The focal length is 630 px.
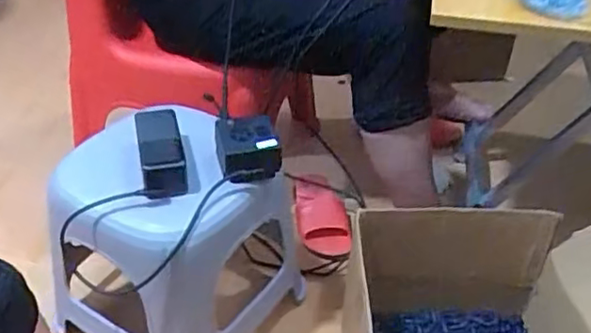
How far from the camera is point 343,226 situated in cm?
114.5

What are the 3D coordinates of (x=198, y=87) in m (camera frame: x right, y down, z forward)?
(-0.176, -0.144, 1.135)

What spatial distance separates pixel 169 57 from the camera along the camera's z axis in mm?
1101

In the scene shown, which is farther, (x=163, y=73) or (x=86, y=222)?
(x=163, y=73)

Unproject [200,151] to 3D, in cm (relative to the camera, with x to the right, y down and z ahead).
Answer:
(-13.0, -2.0, 86.6)

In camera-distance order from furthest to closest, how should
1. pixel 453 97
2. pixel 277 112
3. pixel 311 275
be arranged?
pixel 453 97 → pixel 277 112 → pixel 311 275

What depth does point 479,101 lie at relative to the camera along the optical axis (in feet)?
5.05

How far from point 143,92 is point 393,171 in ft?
1.73

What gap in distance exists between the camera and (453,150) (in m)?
1.47

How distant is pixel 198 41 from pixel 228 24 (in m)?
0.14

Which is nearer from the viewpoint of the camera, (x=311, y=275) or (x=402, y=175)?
(x=311, y=275)

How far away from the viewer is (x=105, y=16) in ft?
3.95

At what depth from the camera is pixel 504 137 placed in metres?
1.34

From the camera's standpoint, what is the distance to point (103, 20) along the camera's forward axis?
1211 mm

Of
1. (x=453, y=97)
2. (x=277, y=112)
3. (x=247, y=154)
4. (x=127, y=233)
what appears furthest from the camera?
(x=453, y=97)

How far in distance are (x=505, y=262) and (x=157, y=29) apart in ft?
2.42

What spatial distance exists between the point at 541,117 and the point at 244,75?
0.61 meters

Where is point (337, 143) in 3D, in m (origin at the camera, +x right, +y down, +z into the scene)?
(0.086, -0.047, 1.292)

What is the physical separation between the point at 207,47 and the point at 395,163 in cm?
43.5

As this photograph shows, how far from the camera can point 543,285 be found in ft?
3.10

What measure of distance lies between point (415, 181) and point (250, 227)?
0.59 meters

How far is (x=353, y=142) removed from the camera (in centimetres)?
125.8

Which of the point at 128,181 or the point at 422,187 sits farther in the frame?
the point at 422,187
